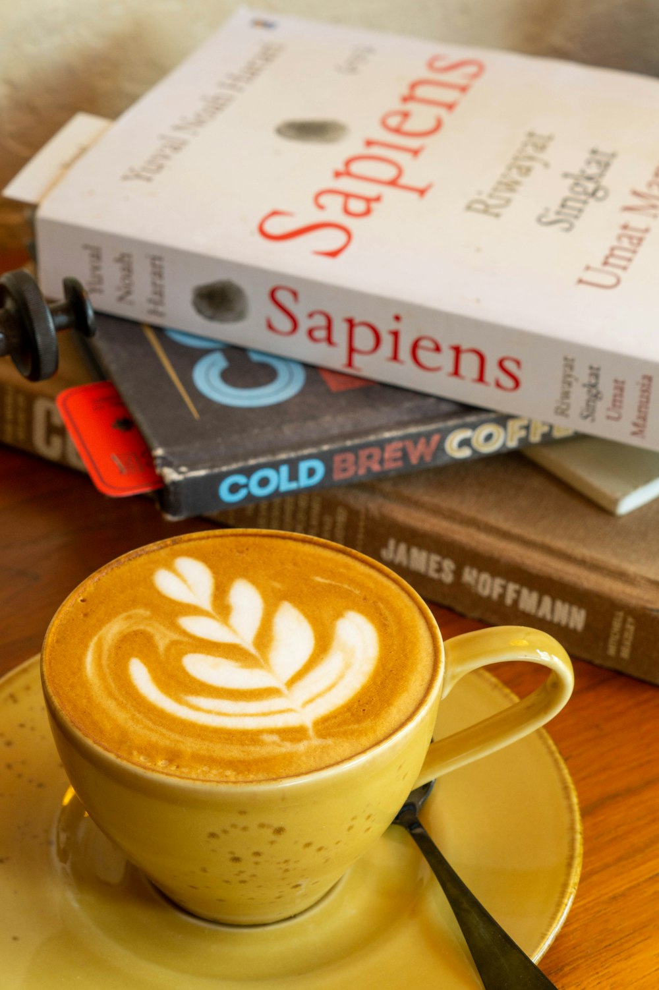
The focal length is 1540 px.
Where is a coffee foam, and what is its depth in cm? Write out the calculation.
Pixel: (240, 656)
Edges: (43, 662), (435, 650)
Span in pixels = √((435 - 43)² + (662 - 650)²) = 392 px
Real span ≈ 9.2 cm
Depth = focal length × real span / span in pixels = 1540 × 9.2 / 392 = 36.1 cm
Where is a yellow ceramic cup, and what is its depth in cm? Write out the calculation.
Pixel: (300, 810)
Edges: (126, 853), (569, 687)
Span in pixels = √((569 - 126)² + (853 - 687)²) = 473 px
Real span ≈ 10.7 cm
Depth = focal length × real span / span in pixels = 1540 × 10.7 / 473 = 34.8 cm
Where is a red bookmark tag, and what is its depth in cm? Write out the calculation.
Pixel: (108, 439)
Edges: (75, 385), (140, 492)
Span in pixels = √((140 - 75)² + (492 - 385)²) = 125 px
Real span ≈ 3.9 cm
Depth = focal length × real span / span in pixels = 1540 × 3.9 / 125 = 48.0 cm
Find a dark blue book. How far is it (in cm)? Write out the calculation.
Pixel: (279, 422)
Edges: (105, 374), (564, 434)
Span in pixels = √((564 - 105)² + (434 - 374)²) = 463 px
Real span ≈ 14.4 cm
Depth = focal length × real span / span in pixels = 1540 × 14.4 / 463 = 47.9 cm
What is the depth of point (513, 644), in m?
0.367
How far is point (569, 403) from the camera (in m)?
0.473
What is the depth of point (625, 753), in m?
0.436
